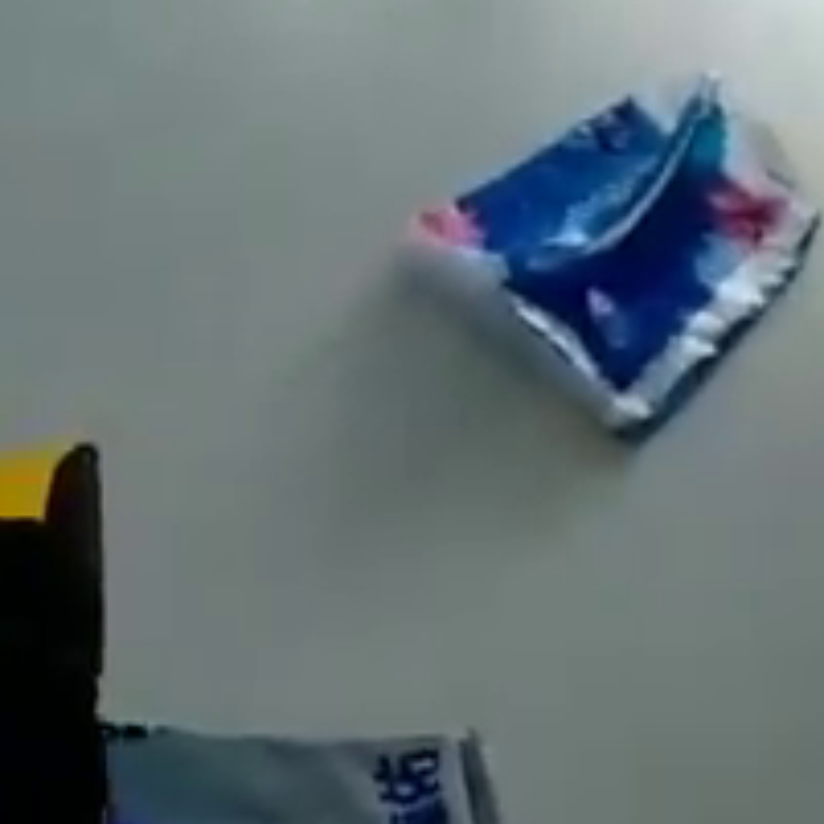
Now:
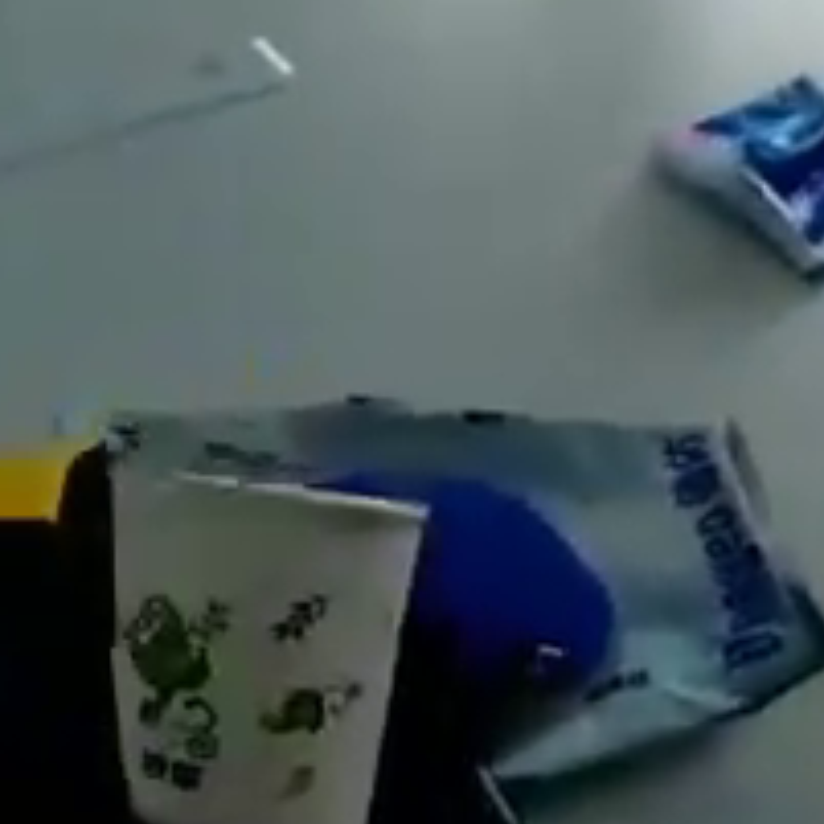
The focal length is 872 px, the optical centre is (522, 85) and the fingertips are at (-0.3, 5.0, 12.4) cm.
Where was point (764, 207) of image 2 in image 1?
[542, 345]
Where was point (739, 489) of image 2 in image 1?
out of view
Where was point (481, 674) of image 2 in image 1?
out of view
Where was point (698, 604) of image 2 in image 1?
out of view
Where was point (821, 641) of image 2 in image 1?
out of view
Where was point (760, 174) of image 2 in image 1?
[531, 299]
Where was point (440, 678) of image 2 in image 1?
out of view
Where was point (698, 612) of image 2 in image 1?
out of view
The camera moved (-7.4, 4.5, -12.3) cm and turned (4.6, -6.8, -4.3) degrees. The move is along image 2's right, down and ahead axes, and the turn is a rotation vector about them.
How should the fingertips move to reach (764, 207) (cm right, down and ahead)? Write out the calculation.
In image 1: (542, 345)
Lens distortion: small
With the camera's turn undone = (542, 345) rotated by (-4.6, 6.8, 4.3) degrees = (625, 431)
Parallax in y = 431 - 207 = 224 px
Pixels from centre = 431 - 85 = 346 px
Depth = (focal length · move down - pixels from centre · move ahead) / parallax = (872 · 4.5 - 346 · (-12.3)) / 224 = (3924 - (-4255.8)) / 224 = 8179.8 / 224 = 36.5 cm
Right of the camera ≈ 10.5 cm
Down from the camera ≈ 5.2 cm
Offset = (right, down, depth) - fingertips = (10.5, 5.2, 36.5) - (-0.3, 5.0, 12.4) = (10.8, 0.2, 24.1) cm
Between the fingers? no
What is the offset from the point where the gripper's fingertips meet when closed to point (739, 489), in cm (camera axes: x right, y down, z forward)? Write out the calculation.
In image 1: out of view, so can't triangulate
Estimated depth ≈ 23.9 cm
Right of the camera ≈ 6.6 cm
Down from the camera ≈ 12.3 cm
Offset = (right, down, depth) - fingertips = (6.6, 12.3, 23.9) - (-0.3, 5.0, 12.4) = (6.9, 7.3, 11.5) cm
Between the fingers? no
